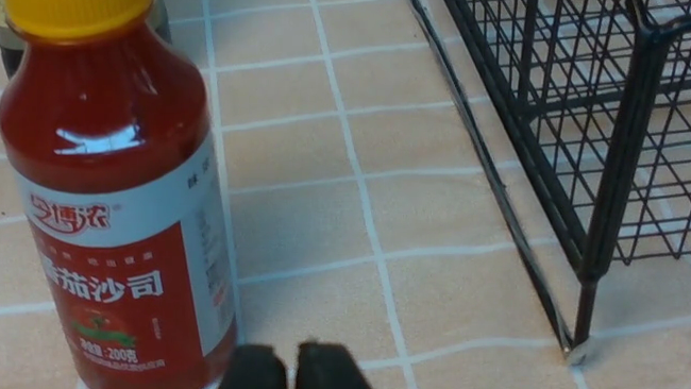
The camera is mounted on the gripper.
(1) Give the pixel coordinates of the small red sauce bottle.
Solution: [113, 206]
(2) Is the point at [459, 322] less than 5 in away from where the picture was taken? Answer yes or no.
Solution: no
